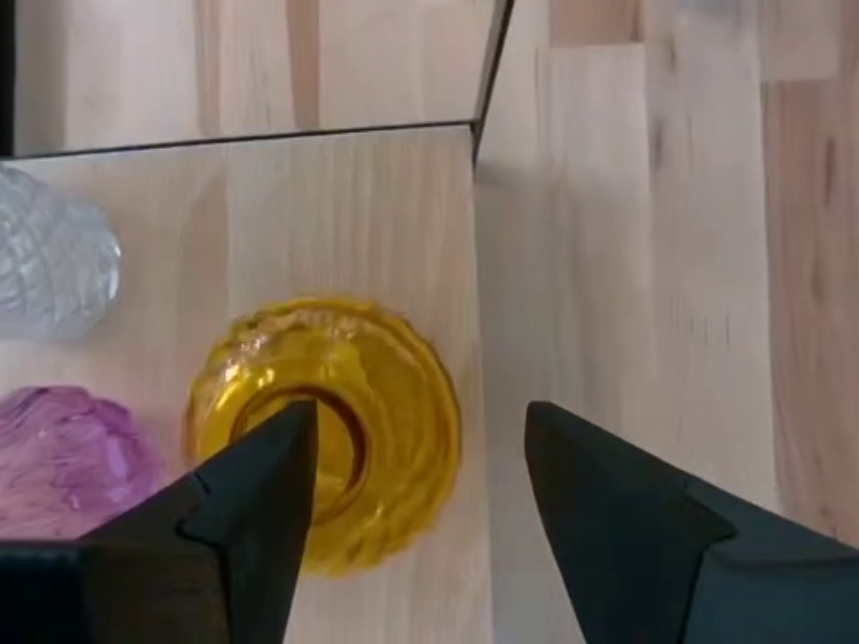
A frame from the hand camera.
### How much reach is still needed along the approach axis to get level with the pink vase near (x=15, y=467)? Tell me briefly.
Roughly 25 mm.

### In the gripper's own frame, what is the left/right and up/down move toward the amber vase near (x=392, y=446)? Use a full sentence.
The move is 7 mm to the left and 7 mm down.

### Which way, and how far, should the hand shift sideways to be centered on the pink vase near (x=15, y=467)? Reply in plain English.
Roughly 100 mm to the left for the pink vase near (x=15, y=467).

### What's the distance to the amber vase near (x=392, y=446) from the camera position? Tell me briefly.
Estimated at 116 mm.

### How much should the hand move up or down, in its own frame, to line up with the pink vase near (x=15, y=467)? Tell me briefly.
Shift 26 mm down.

